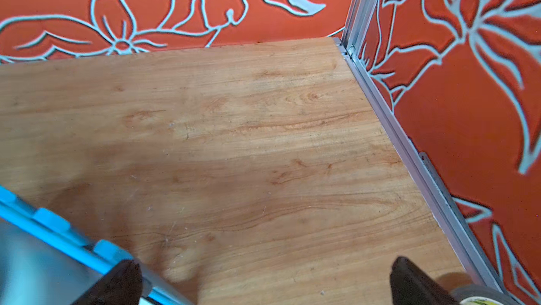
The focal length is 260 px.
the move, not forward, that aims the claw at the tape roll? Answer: Needs 20.1 centimeters right and 15.7 centimeters down to point at the tape roll.
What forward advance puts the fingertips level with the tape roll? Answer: 8.9 centimeters forward.
